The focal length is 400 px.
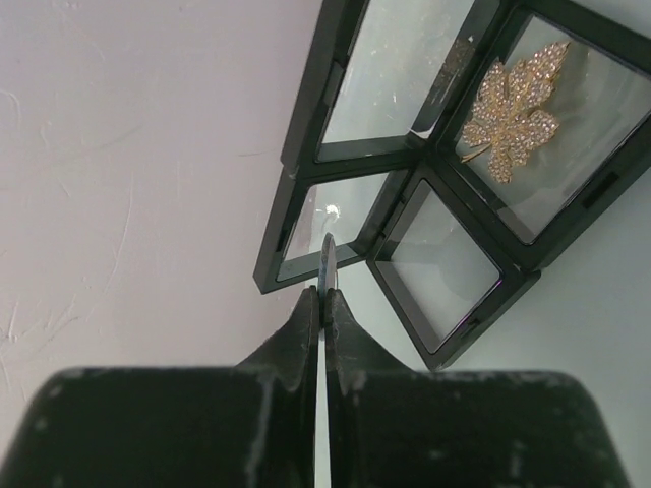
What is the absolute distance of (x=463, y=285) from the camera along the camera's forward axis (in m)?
0.16

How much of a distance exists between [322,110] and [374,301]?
13.2cm

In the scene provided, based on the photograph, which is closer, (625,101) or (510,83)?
(625,101)

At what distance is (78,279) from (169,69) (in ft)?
0.48

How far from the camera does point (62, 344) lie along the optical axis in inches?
10.74

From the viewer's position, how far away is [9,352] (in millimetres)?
258

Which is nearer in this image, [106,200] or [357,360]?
[357,360]

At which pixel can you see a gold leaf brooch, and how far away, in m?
[514, 116], 0.127 m

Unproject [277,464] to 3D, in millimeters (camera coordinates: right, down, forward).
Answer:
(-5, 22, 40)

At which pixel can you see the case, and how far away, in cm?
(306, 126), 11.6 cm

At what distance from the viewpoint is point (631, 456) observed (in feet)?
0.38

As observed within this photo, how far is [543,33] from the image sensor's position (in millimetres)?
120

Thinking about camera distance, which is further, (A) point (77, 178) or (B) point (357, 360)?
(A) point (77, 178)

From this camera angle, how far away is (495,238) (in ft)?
0.47

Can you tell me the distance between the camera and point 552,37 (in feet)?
0.39

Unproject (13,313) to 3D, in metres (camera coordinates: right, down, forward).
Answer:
(-0.200, 0.042, 0.249)

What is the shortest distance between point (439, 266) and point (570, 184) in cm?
6.6

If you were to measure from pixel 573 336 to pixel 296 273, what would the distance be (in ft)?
0.36

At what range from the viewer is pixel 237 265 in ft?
1.02
